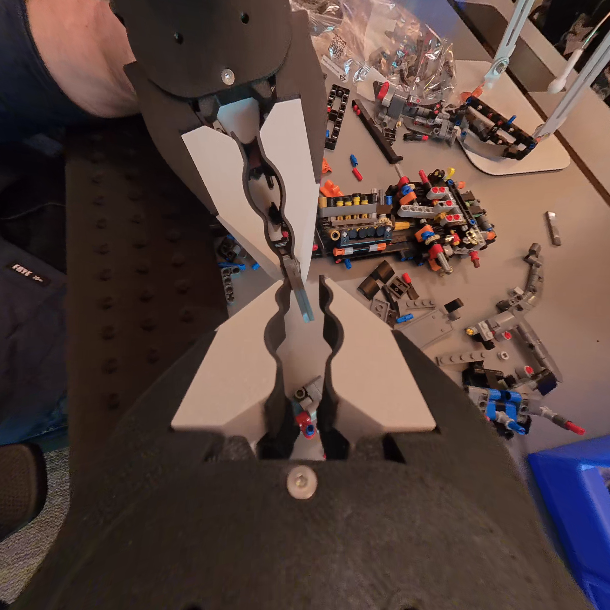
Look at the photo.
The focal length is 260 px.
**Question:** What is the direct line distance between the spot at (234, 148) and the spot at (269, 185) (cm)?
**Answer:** 12.4 cm

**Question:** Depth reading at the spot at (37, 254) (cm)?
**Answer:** 26.9 cm

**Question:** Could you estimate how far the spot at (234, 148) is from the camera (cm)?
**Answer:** 13.4 cm

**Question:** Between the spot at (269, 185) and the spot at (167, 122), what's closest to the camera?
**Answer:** the spot at (167, 122)

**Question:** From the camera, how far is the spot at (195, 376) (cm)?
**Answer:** 7.6 cm

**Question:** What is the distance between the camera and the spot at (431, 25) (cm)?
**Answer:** 43.2 cm

